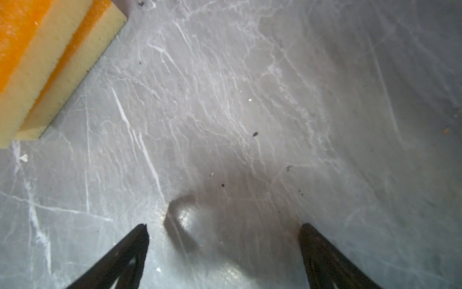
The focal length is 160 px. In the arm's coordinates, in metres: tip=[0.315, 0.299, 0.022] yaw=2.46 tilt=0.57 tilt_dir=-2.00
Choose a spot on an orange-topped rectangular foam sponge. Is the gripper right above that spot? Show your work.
Orange-topped rectangular foam sponge: pixel (39, 24)
Going straight down, the gripper lands at: (226, 225)
Offset right in the image ≈ -0.096 m
Offset up in the image ≈ 0.109 m
Image right, in the arm's axes = (cos(yaw), sin(yaw)) = (cos(2.46), sin(2.46)) = (-0.777, 0.630)
Image up, in the arm's axes = (-sin(yaw), cos(yaw)) = (-0.630, -0.777)
Move = offset right * image right + offset up * image up = -0.096 * (-0.777, 0.630) + 0.109 * (-0.630, -0.777) = (0.006, -0.145) m
Goal = tip + move = (0.315, 0.299) + (0.006, -0.145) = (0.321, 0.154) m
Length of the move = sqrt(0.006^2 + (-0.145)^2) = 0.145 m
Lined up (within 0.02 m)? 0.145 >= 0.02, so no
